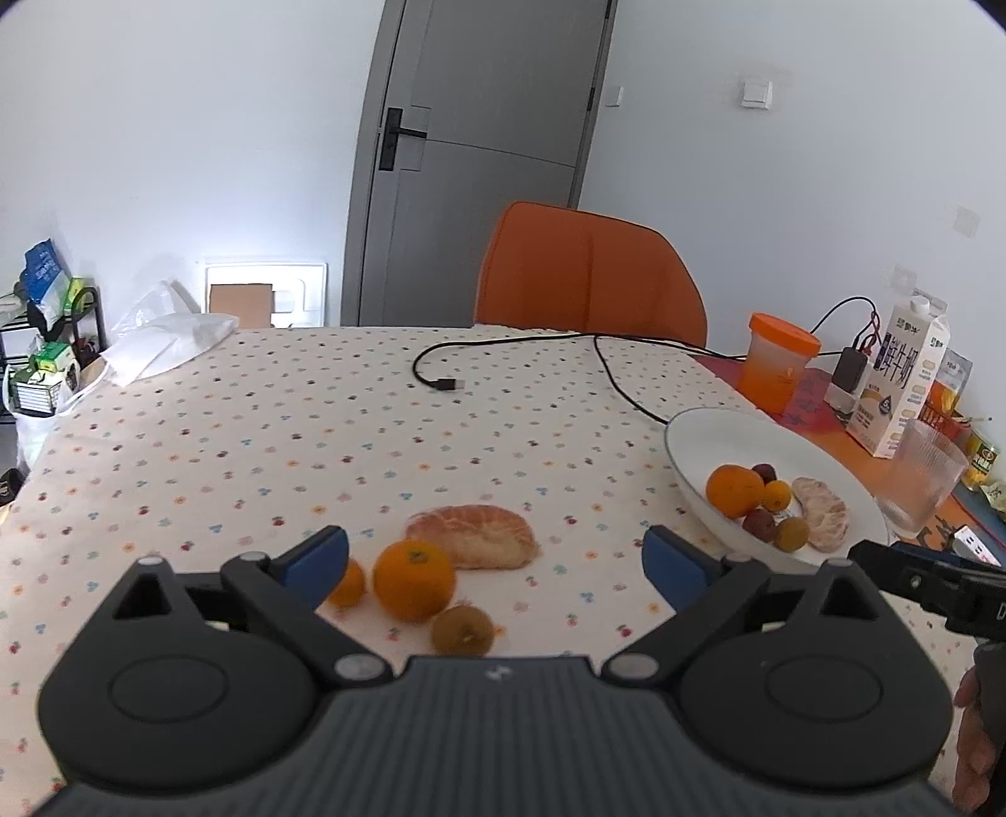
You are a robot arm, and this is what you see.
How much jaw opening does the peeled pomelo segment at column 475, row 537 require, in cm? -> about 3.6cm
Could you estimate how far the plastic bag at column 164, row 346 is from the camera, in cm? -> about 34.4cm
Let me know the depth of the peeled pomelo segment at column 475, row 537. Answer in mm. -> about 245mm
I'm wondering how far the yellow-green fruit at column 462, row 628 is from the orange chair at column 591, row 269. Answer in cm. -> about 78.2cm
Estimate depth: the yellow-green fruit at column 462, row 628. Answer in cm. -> about 18.4cm
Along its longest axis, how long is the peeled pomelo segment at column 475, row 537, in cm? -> about 7.1cm
